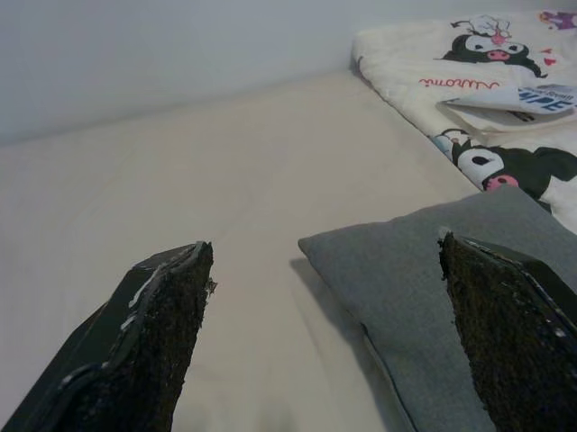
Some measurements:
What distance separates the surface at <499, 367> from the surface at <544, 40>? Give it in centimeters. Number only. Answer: 102.1
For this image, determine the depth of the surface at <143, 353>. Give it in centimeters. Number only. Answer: 6.5
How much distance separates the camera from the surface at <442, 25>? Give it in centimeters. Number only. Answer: 87.7
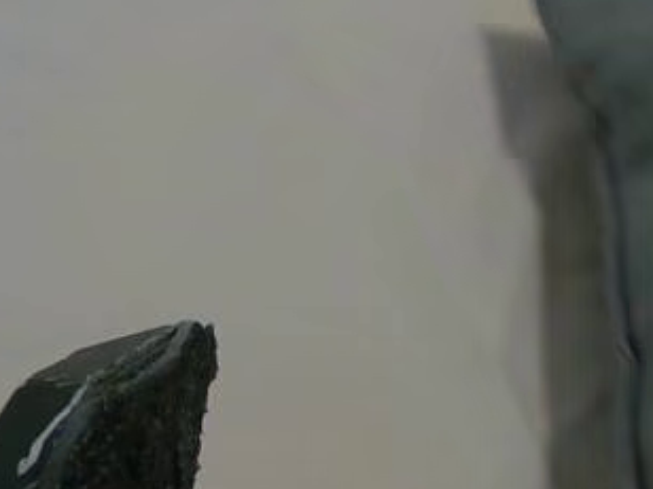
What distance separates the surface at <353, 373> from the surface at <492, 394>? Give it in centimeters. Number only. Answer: 4.3
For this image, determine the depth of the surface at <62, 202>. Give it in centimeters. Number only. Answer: 30.6
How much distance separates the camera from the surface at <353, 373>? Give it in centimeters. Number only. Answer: 26.2
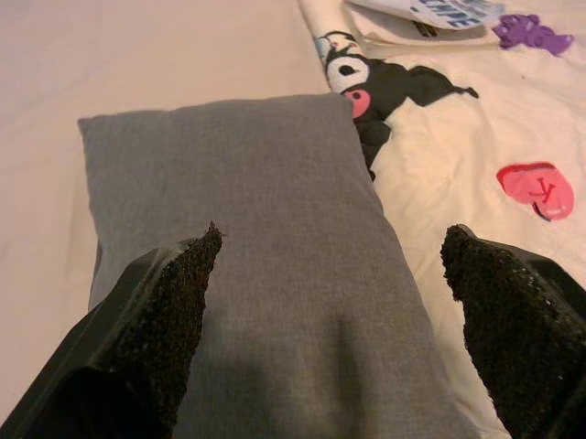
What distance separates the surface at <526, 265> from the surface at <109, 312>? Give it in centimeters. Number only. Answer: 8.3
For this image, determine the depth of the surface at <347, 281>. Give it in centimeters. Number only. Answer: 23.9
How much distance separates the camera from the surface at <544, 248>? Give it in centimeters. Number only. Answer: 33.6
